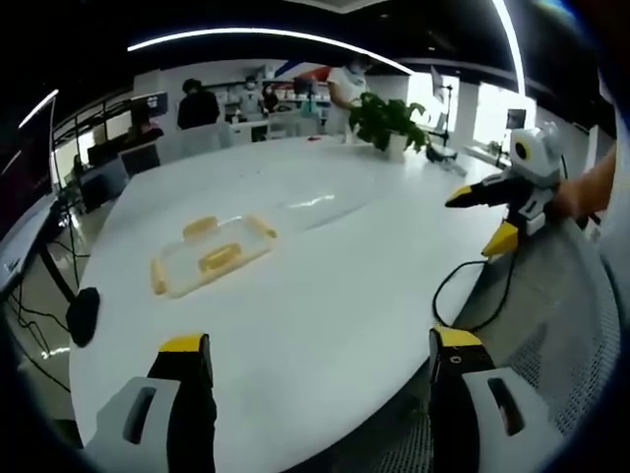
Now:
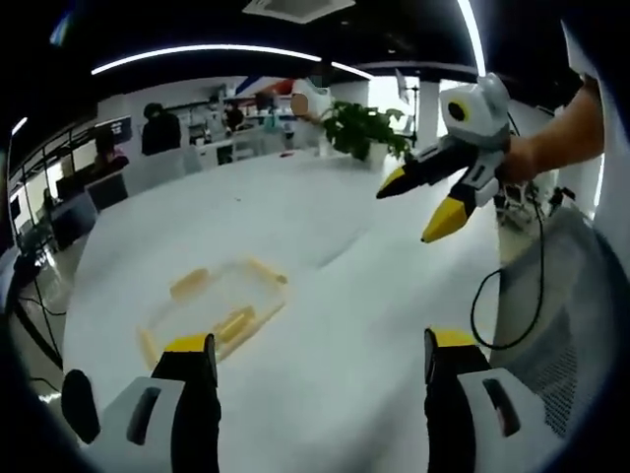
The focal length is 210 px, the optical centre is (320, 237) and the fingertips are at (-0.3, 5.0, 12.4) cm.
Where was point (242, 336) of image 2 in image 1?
[228, 267]
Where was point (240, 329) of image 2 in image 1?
[227, 260]
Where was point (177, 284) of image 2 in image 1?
[189, 226]
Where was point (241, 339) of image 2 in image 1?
[227, 269]
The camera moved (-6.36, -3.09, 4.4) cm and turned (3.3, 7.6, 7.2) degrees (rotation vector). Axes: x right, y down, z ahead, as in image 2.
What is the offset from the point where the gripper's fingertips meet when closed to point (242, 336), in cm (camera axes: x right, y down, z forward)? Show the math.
Match in image 1: (228, 267)
Lens distortion: large, but it has little effect on this depth
With the camera's turn undone = (228, 267) rotated by (-3.3, -7.6, -7.2) degrees = (197, 296)
Parallax in x = 197 - 242 = -45 px
Pixels from centre = 197 - 320 = -123 px
Depth = (focal length · move right - pixels from centre · move ahead) / parallax = (210 · (-6.36) - (-123) · 4.4) / (-45) = (-1335.6 - (-541.2)) / (-45) = -794.4 / (-45) = 17.7 cm
Right of the camera ≈ -7.6 cm
Down from the camera ≈ 9.6 cm
Offset = (right, down, depth) - fingertips = (-7.6, 9.6, 17.7) - (-0.3, 5.0, 12.4) = (-7.3, 4.6, 5.3) cm
Between the fingers? no
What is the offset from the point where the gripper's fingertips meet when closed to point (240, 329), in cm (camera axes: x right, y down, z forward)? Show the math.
Match in image 1: (227, 260)
Lens distortion: large, but it has little effect on this depth
With the camera's turn undone = (227, 260) rotated by (-3.3, -7.6, -7.2) degrees = (195, 289)
Parallax in x = 195 - 240 = -45 px
Pixels from centre = 195 - 320 = -125 px
Depth = (focal length · move right - pixels from centre · move ahead) / parallax = (210 · (-6.36) - (-125) · 4.4) / (-45) = (-1335.6 - (-550)) / (-45) = -785.6 / (-45) = 17.5 cm
Right of the camera ≈ -7.6 cm
Down from the camera ≈ 8.8 cm
Offset = (right, down, depth) - fingertips = (-7.6, 8.8, 17.5) - (-0.3, 5.0, 12.4) = (-7.3, 3.8, 5.1) cm
Between the fingers? no
